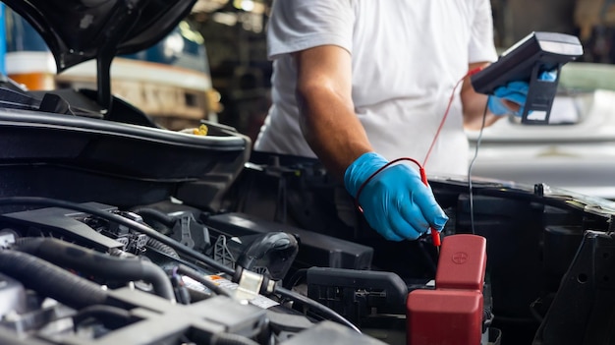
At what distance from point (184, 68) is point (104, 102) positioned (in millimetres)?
3319

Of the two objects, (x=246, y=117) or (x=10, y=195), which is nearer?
(x=10, y=195)

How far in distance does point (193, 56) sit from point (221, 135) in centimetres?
368

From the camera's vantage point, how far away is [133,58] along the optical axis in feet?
14.7

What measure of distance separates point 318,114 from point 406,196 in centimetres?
43

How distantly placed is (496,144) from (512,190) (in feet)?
6.76

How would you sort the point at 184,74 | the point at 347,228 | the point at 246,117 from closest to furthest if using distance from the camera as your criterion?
1. the point at 347,228
2. the point at 184,74
3. the point at 246,117

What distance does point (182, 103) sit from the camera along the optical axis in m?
5.00

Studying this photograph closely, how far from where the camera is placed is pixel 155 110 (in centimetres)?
470

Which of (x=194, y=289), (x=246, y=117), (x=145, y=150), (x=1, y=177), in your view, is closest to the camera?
(x=194, y=289)

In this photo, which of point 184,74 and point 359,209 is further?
point 184,74

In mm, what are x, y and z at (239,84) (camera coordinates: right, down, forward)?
(-902, -1169, 8836)

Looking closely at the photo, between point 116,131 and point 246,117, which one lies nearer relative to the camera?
point 116,131

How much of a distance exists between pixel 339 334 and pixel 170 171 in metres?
0.69

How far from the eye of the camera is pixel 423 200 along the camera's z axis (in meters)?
1.17

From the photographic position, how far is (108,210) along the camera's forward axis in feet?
3.59

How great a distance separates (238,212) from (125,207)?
14.0 inches

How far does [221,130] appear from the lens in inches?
61.0

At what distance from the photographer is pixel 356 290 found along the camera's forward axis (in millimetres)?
1107

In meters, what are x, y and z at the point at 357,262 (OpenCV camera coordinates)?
(0.10, 0.18, 1.33)

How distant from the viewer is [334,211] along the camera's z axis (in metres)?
1.64

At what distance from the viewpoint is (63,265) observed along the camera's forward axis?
825 millimetres

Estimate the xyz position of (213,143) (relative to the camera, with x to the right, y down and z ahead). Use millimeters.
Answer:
(-198, -60, 1407)
